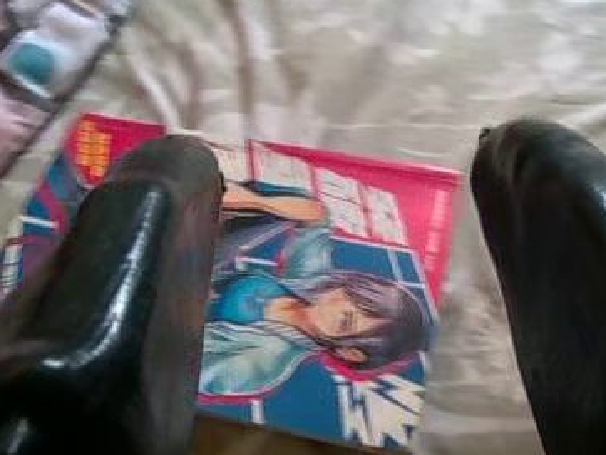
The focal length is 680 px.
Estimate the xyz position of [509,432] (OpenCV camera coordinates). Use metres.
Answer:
(0.090, 0.090, 0.283)

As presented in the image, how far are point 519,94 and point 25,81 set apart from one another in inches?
11.47

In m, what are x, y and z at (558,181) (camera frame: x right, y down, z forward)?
(0.028, -0.005, 0.071)

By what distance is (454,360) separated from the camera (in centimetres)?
30.2

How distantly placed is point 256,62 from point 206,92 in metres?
0.04

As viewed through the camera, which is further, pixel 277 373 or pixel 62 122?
pixel 62 122

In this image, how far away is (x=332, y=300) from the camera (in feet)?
1.01

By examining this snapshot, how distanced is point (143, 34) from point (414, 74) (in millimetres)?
177

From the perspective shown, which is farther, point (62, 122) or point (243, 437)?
point (62, 122)

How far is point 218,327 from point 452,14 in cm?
27.9

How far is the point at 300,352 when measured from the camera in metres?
0.29

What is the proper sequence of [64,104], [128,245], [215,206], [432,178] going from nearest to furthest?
1. [128,245]
2. [215,206]
3. [432,178]
4. [64,104]

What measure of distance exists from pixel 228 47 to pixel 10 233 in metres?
0.18

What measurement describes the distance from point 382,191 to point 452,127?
0.248ft

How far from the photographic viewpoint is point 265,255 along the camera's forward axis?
0.33 meters

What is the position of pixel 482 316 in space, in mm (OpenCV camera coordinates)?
(85, 43, 313)

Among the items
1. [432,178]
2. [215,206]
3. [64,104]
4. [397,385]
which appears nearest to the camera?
[215,206]

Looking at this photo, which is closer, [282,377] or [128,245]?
[128,245]

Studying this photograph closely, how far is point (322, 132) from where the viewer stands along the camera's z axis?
388 mm

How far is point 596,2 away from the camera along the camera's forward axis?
0.46m

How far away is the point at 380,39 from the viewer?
43.9cm

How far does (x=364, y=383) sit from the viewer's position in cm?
28.2

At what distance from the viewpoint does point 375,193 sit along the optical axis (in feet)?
1.13
